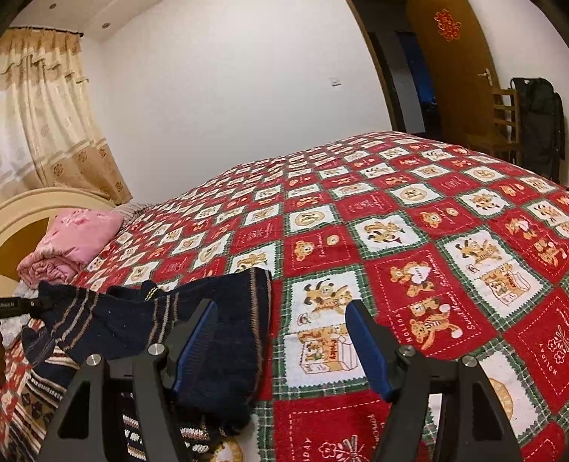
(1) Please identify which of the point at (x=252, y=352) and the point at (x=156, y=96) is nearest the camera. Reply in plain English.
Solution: It's the point at (x=252, y=352).
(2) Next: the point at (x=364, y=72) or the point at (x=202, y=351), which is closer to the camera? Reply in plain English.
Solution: That would be the point at (x=202, y=351).
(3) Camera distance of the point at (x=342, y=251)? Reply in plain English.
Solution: Roughly 0.29 m.
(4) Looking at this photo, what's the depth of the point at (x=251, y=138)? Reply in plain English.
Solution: I'd say 1.88 m.
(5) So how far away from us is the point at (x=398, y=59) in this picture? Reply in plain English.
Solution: Close to 2.65 m.
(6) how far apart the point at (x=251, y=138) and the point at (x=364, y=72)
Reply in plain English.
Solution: Straight line: 1.23 m.
